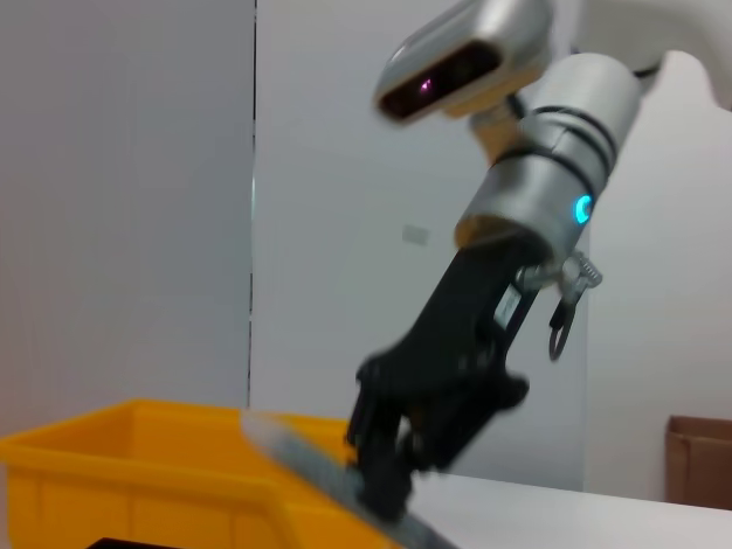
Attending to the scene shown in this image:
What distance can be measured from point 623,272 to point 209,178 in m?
1.91

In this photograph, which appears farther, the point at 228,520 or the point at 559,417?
the point at 559,417

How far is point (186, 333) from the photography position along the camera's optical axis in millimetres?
733

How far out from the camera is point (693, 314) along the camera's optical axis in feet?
7.76

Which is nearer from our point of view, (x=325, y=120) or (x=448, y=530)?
(x=448, y=530)

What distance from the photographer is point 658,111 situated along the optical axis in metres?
2.32

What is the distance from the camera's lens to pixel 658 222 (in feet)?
7.69

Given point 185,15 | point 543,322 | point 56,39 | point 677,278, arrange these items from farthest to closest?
1. point 677,278
2. point 543,322
3. point 185,15
4. point 56,39

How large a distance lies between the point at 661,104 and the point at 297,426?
2178 millimetres

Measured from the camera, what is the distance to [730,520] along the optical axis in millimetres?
650

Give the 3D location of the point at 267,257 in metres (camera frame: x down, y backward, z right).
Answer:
(-0.021, -0.866, -0.121)

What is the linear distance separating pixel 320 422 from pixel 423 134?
44.3cm

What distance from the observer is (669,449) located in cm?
242.4

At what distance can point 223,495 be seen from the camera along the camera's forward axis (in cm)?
36.3

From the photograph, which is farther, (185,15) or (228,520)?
(185,15)

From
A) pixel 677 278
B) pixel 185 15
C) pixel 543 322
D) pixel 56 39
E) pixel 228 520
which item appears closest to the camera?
pixel 228 520

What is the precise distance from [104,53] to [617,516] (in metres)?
0.61

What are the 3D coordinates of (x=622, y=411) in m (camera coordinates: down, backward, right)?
(0.465, -2.432, 0.866)

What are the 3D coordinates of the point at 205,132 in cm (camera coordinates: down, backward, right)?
(-15.1, -75.9, -17.1)

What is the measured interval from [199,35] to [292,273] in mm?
287

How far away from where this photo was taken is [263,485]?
354 mm

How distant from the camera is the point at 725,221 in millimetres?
2311
